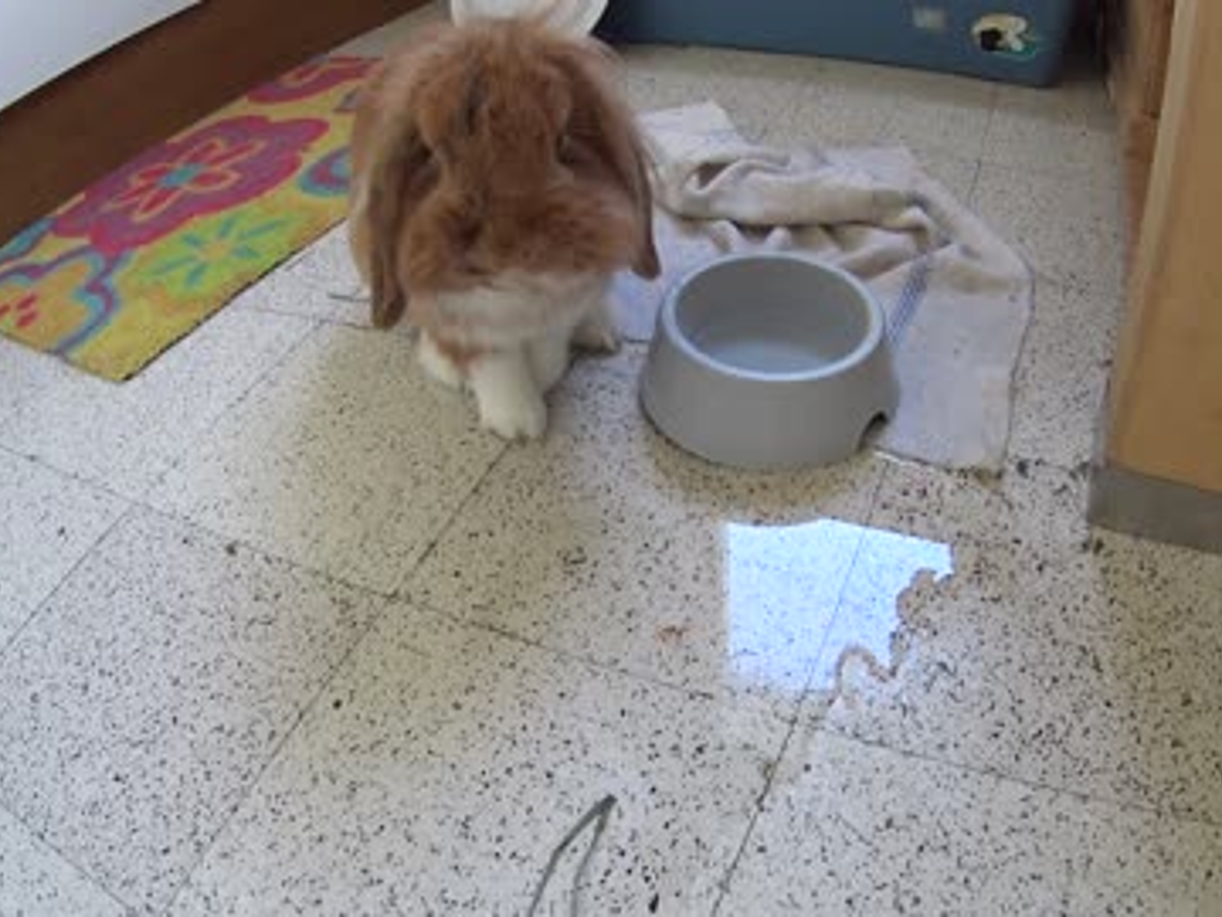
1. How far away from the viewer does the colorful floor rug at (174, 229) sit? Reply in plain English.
5.1ft or so.
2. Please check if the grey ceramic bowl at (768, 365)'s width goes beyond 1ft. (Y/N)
N
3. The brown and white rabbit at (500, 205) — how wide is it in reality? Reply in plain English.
Something like 0.6ft.
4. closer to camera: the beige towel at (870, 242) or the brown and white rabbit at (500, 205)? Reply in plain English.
That would be the brown and white rabbit.
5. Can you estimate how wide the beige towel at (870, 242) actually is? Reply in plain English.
Just about 1.1ft.
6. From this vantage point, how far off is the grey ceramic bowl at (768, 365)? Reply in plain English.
It's about 4.4ft away.
